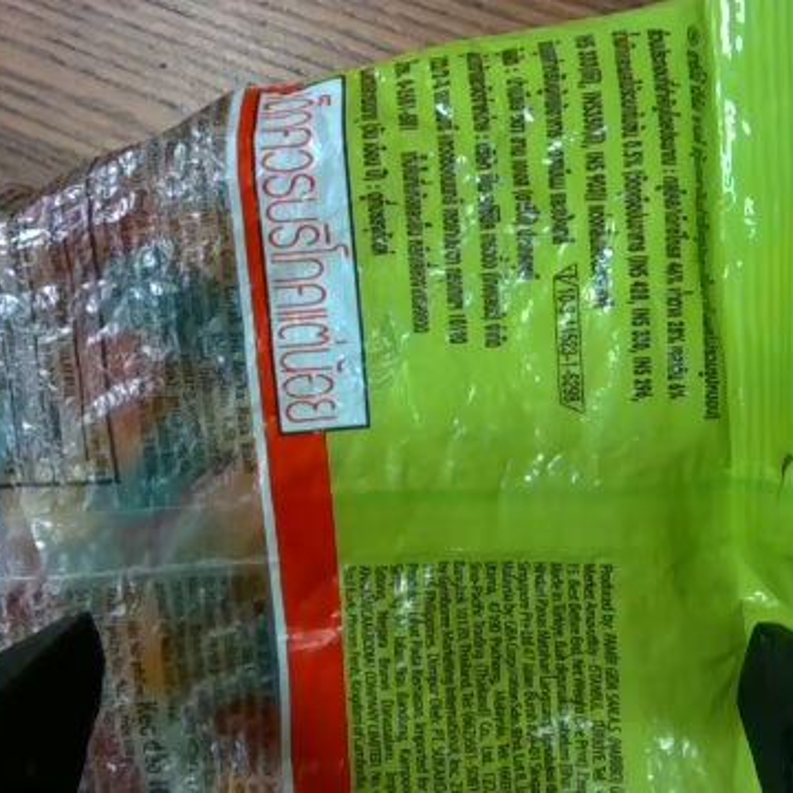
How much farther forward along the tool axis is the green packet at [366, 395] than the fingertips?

1 cm

